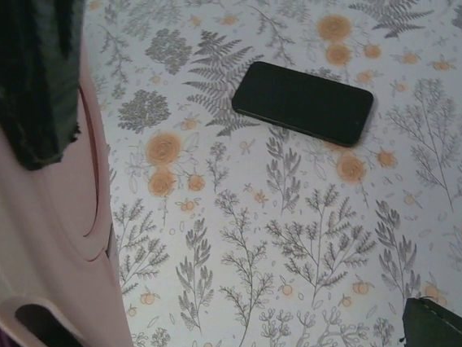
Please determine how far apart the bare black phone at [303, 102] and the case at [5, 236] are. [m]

0.363 meters.

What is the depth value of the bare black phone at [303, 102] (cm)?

38.4 centimeters.

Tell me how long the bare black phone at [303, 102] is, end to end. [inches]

5.8 inches.

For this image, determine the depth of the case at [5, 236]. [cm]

5.1 centimeters.

